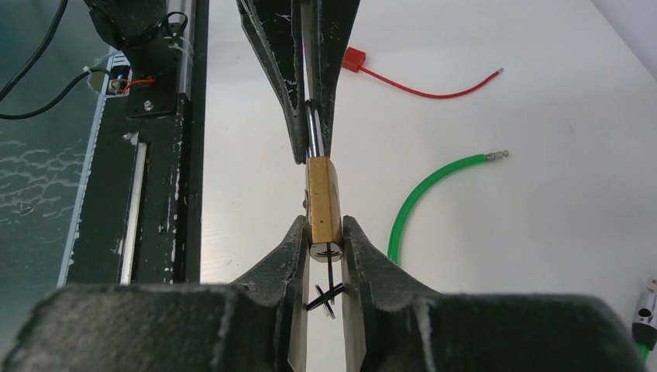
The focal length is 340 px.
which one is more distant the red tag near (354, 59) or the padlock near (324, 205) The red tag.
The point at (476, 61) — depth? 0.541 meters.
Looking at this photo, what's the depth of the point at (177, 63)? 0.523 meters.
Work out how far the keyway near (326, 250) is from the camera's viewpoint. 0.110 meters.
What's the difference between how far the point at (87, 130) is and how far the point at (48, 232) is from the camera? 0.071 meters.
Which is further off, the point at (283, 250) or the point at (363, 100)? The point at (363, 100).
